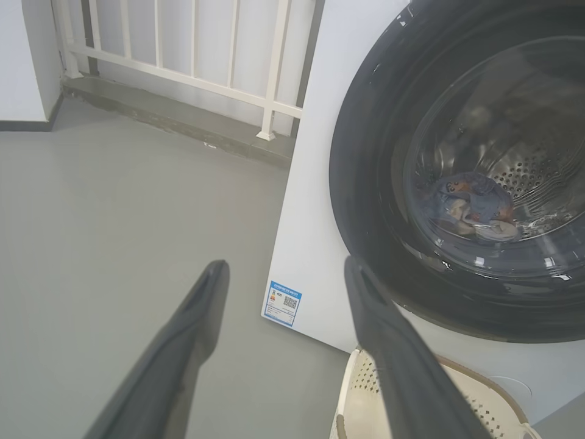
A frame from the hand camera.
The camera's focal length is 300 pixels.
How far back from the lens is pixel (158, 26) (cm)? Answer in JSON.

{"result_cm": 128.9}

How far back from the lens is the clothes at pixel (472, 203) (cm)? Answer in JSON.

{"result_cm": 45.7}

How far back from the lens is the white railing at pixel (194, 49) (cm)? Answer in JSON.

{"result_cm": 129.1}

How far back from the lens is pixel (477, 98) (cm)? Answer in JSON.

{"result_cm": 36.3}

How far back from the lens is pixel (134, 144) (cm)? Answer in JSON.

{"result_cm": 130.2}

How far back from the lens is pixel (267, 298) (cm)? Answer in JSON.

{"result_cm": 60.8}

